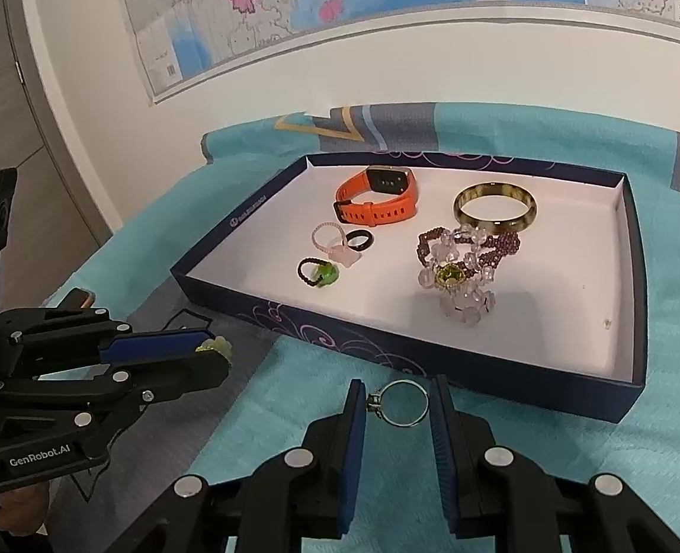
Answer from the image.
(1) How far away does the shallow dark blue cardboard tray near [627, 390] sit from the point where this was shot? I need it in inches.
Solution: roughly 3.9 inches
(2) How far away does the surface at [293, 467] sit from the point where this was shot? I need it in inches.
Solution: roughly 2.9 inches
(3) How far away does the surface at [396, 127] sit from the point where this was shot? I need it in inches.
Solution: roughly 15.3 inches
